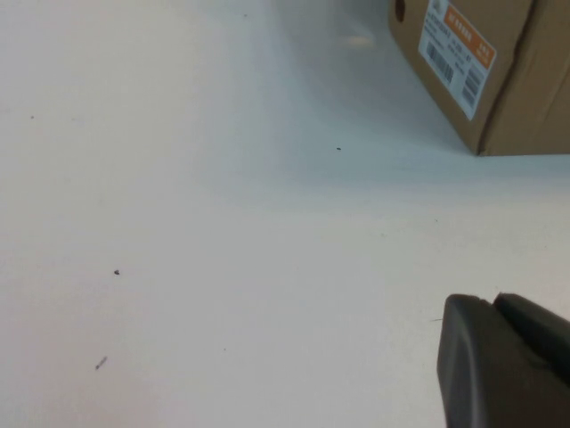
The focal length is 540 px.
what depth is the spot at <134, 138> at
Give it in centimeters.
From where the picture was taken, the spot at <134, 138> is about 35.1 centimeters away.
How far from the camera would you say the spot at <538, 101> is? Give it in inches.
The estimated depth of the spot at <538, 101> from the camera is 13.3 inches.
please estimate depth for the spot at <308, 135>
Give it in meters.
The spot at <308, 135> has a depth from the camera of 0.370 meters.
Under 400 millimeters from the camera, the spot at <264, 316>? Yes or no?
Yes.
